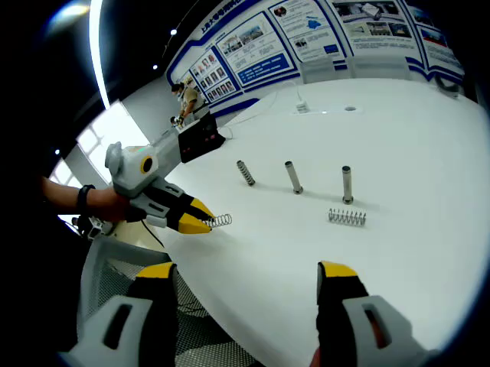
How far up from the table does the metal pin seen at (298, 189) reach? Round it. I'd say 6 centimeters.
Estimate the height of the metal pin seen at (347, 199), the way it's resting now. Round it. It stands 6 centimeters high.
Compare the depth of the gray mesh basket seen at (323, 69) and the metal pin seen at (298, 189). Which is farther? The farther one is the gray mesh basket.
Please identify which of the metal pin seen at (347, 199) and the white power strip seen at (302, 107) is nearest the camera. The closer one is the metal pin.
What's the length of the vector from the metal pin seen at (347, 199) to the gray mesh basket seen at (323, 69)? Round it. Around 196 centimeters.
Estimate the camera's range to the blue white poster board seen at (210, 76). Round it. Looks like 266 centimeters.
